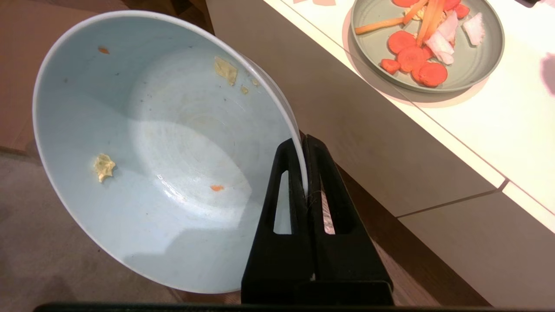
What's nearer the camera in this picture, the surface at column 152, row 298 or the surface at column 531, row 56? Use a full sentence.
Out of the surface at column 152, row 298 and the surface at column 531, row 56, closest to the camera is the surface at column 531, row 56.

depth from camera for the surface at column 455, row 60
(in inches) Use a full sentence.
In this image, the depth of the surface at column 455, row 60 is roughly 14.4 inches.

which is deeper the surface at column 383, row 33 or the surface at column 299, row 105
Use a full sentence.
When the surface at column 383, row 33 and the surface at column 299, row 105 are compared by camera distance, the farther is the surface at column 299, row 105.

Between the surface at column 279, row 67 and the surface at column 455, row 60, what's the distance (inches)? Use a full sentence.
The vector from the surface at column 279, row 67 to the surface at column 455, row 60 has a length of 11.1 inches.

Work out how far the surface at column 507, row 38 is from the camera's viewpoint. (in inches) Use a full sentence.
The surface at column 507, row 38 sits 15.2 inches from the camera.

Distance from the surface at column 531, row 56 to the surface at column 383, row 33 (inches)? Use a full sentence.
Taking depth into account, the surface at column 383, row 33 and the surface at column 531, row 56 are 8.0 inches apart.

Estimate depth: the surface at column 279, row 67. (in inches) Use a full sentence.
Measured from the camera, the surface at column 279, row 67 is 20.5 inches away.

